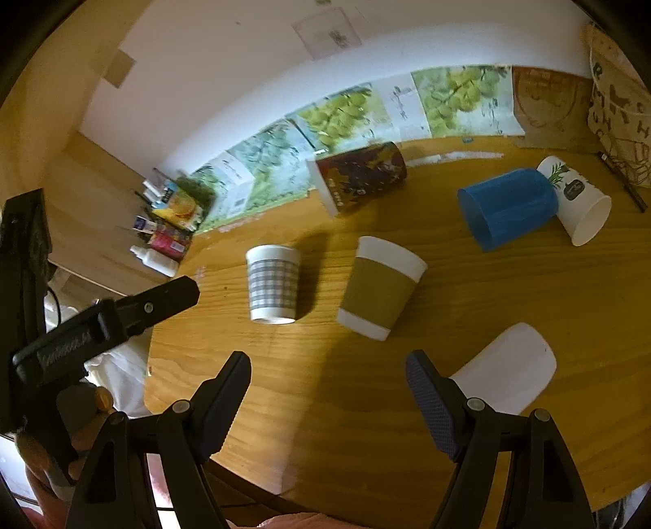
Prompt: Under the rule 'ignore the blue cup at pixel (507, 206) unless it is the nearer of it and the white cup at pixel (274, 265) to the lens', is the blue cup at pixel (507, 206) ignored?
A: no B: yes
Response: A

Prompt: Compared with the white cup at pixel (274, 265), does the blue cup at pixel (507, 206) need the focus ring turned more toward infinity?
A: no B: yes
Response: A

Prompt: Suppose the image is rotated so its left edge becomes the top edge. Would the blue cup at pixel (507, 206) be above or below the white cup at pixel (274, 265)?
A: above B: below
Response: B

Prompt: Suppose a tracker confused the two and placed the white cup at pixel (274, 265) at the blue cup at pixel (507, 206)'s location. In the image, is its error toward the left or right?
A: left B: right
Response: B

